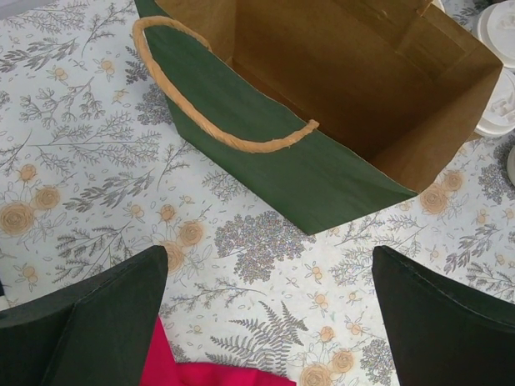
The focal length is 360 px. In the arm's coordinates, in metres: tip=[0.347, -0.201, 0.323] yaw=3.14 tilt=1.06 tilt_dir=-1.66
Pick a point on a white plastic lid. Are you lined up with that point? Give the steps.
White plastic lid: at (507, 107)
Going straight down, the gripper lands at: (236, 262)
Error right in the image ≈ 0.311 m
Error up in the image ≈ 0.179 m
Image right, in the arm's axes = (cos(yaw), sin(yaw)) = (cos(3.14), sin(3.14)) = (-1.000, 0.002)
Image up, in the arm's axes = (-sin(yaw), cos(yaw)) = (-0.002, -1.000)
Move = error right × image right + error up × image up = 0.311 × (-1.000, 0.002) + 0.179 × (-0.002, -1.000) = (-0.311, -0.178) m
New position = tip + move = (0.347, -0.201) + (-0.311, -0.178) = (0.036, -0.379) m
Distance to move = √((-0.311)² + (-0.178)²) = 0.358 m
Lined up (within 0.02 m)? 0.358 ≥ 0.02, so no
